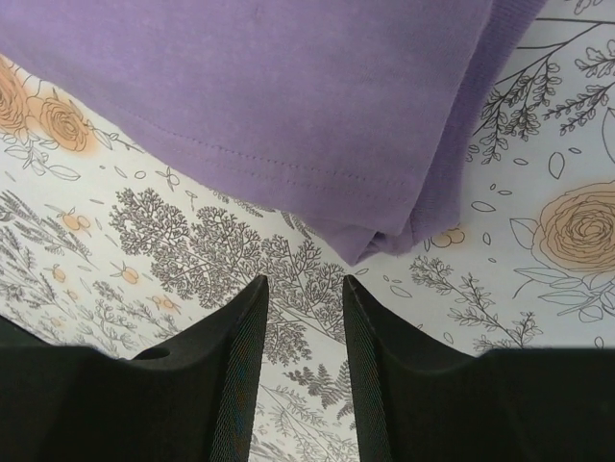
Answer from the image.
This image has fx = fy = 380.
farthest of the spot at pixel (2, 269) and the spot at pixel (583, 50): spot at pixel (2, 269)
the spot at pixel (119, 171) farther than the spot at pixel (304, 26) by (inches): 3.4
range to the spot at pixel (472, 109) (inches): 4.8
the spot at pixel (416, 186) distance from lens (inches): 5.0
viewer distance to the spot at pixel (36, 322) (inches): 12.7
